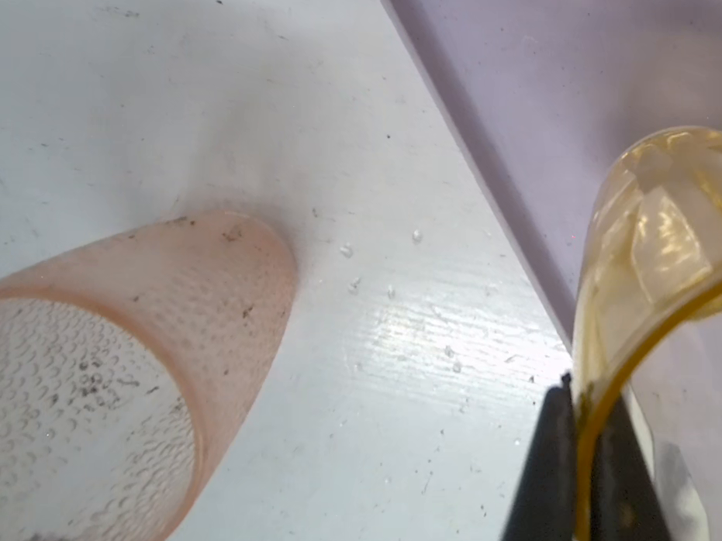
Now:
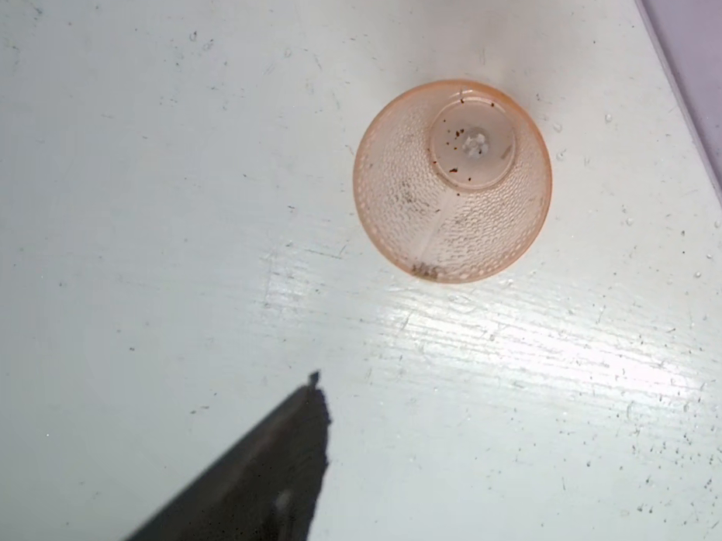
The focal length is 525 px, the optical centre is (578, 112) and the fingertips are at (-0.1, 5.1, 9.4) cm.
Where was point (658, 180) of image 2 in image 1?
[495, 314]
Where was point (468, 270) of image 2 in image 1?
out of view
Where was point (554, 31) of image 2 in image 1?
[331, 123]
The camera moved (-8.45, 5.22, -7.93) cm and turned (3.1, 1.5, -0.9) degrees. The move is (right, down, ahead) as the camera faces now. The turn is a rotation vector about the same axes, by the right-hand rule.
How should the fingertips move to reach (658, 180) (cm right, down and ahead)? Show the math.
Match in image 1: (495, 314)
Lens distortion: small
Without the rotation = (495, 314) rotated by (-3.1, -1.5, 0.9) degrees = (475, 347)
Shift in x = 475 - 658 = -183 px
Pixels from centre = 475 - 578 = -103 px
Depth = (focal length * move right - pixels from centre * move ahead) / shift = (525 * (-8.45) - (-103) * (-7.93)) / (-183) = (-4436.25 - 816.79) / (-183) = -5253.04 / (-183) = 28.7 cm
Right of the camera ~ 4.4 cm
Down from the camera ~ 3.5 cm
Offset = (right, down, depth) - fingertips = (4.4, 3.5, 28.7) - (-0.1, 5.1, 9.4) = (4.5, -1.6, 19.3) cm
Between the fingers? no
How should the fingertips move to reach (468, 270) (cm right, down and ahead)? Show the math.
Match in image 1: out of view, so can't triangulate
Estimated depth ~ 20.6 cm
Right of the camera ~ -4.3 cm
Down from the camera ~ 5.8 cm
Offset = (right, down, depth) - fingertips = (-4.3, 5.8, 20.6) - (-0.1, 5.1, 9.4) = (-4.2, 0.7, 11.2) cm
Between the fingers? no
